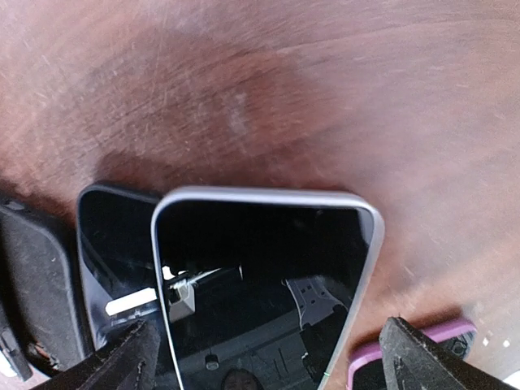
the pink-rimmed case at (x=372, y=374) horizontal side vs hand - Right
